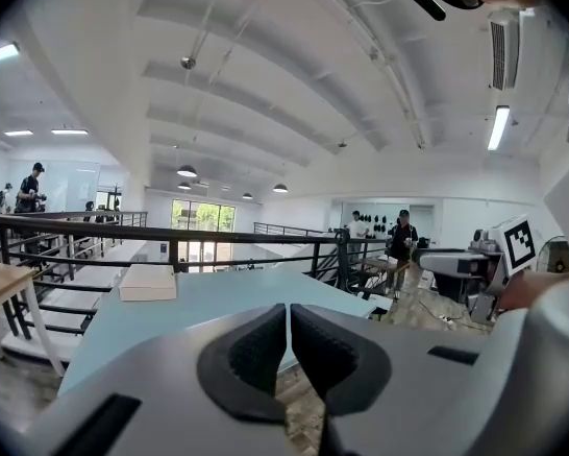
1. Range to the surface at (334, 142), in metres?
4.26 m
2. I need the depth offset of the surface at (192, 173) relative to the surface at (294, 104), please. I need it in metres.
0.63 m
3. Would the surface at (313, 206) be farther from the viewpoint than the surface at (268, 88)?
Yes
